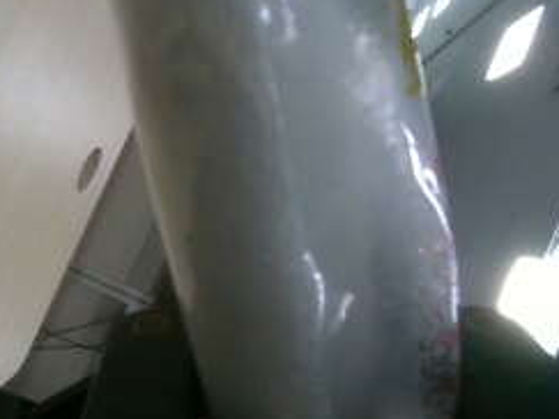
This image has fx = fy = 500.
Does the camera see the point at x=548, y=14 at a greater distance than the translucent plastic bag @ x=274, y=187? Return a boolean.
true
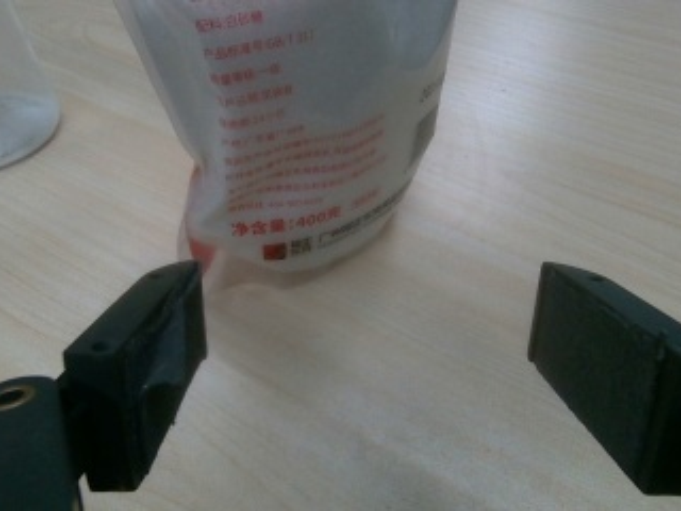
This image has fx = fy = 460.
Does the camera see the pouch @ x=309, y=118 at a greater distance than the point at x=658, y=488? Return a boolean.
true
